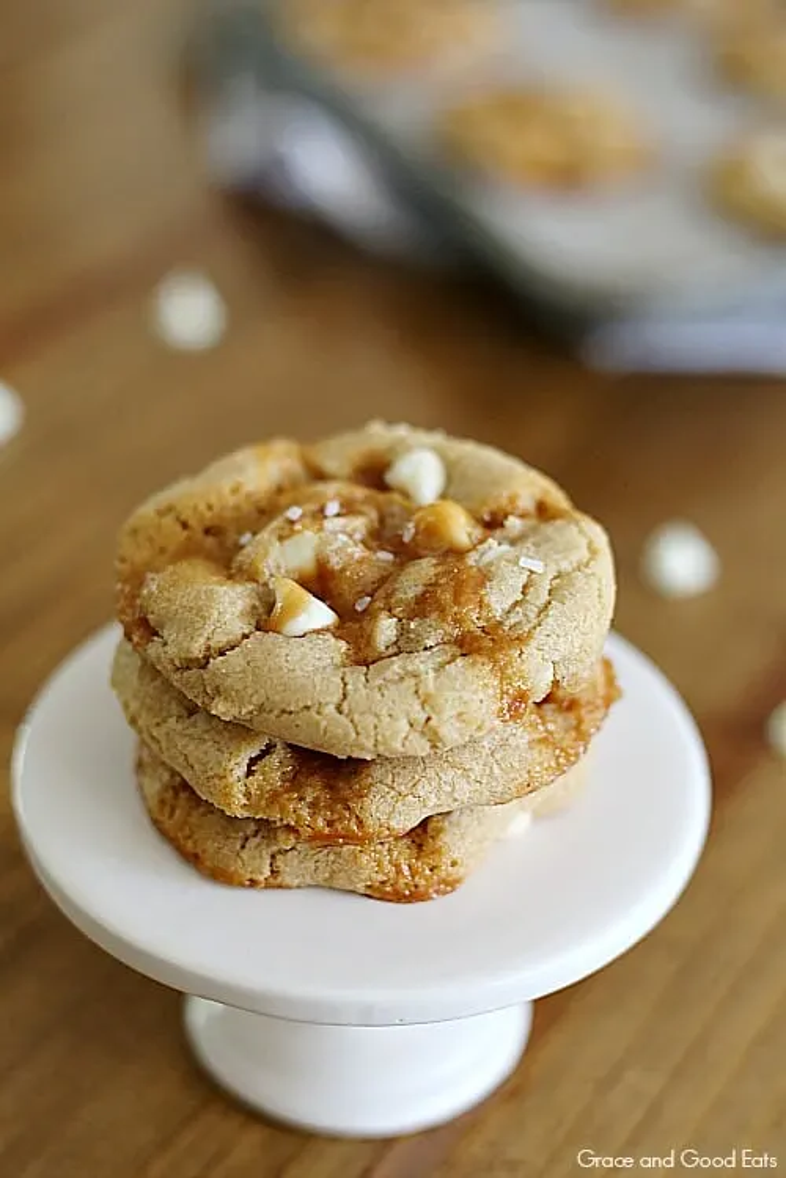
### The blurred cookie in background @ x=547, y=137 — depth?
0.729 metres

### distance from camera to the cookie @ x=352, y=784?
0.392 metres

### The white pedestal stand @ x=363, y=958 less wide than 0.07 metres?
Nope

